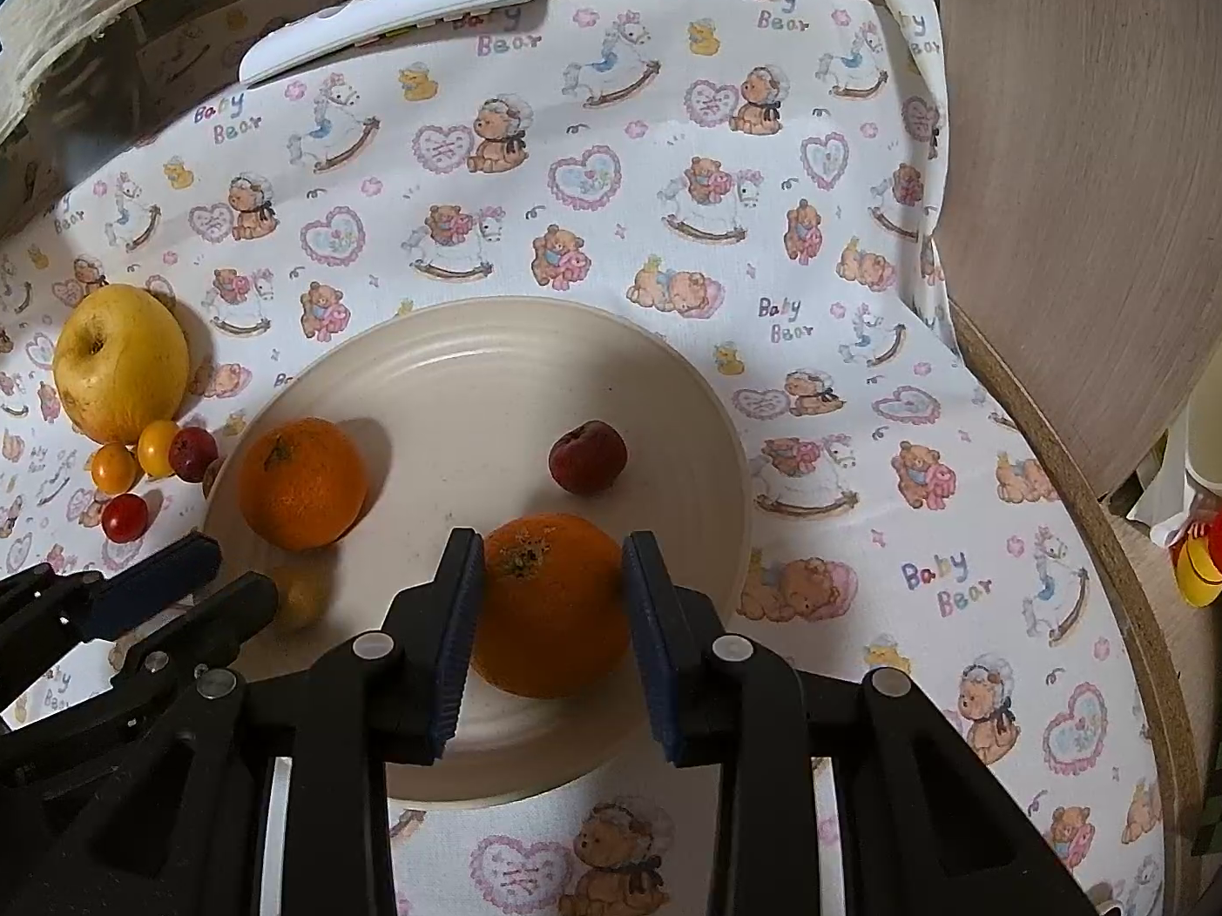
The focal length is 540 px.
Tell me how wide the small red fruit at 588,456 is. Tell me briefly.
Maybe 0.026 m.

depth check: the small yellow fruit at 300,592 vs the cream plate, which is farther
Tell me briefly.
The cream plate, I'd say.

